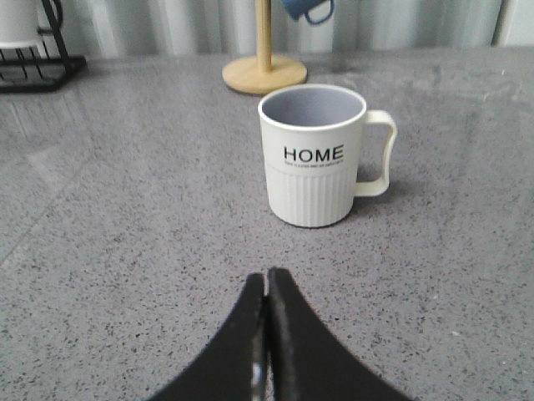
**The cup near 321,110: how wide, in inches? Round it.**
4

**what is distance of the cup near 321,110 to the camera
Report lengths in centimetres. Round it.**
36

